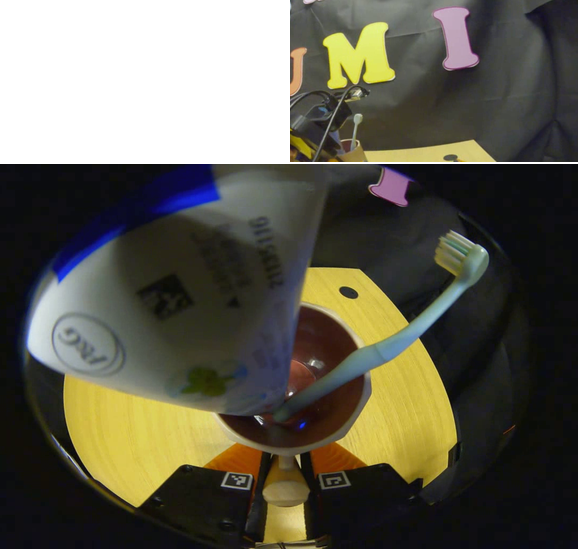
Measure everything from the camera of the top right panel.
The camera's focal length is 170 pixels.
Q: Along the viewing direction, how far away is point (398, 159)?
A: 58 cm.
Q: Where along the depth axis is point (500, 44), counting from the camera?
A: 67 cm.
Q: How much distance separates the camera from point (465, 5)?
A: 68 cm.
